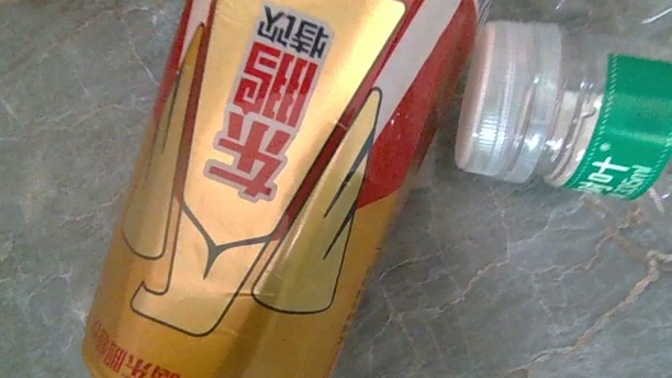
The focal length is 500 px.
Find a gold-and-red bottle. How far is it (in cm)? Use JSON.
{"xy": [323, 43], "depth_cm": 9.8}
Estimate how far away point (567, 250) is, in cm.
16.1
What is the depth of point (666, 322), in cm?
16.0
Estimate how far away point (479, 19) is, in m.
0.12
